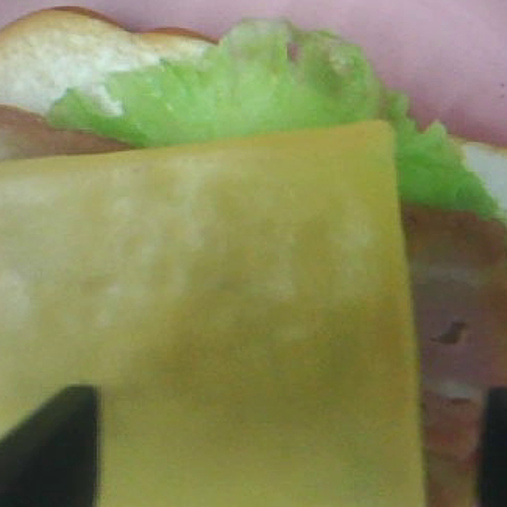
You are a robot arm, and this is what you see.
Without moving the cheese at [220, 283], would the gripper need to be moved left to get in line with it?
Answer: Yes.
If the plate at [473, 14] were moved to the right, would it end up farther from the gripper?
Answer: Yes.
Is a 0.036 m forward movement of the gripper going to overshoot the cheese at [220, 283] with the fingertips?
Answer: Yes.
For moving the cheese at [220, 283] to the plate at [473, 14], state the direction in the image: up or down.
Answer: Up.
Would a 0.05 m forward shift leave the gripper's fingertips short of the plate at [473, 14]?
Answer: Yes.
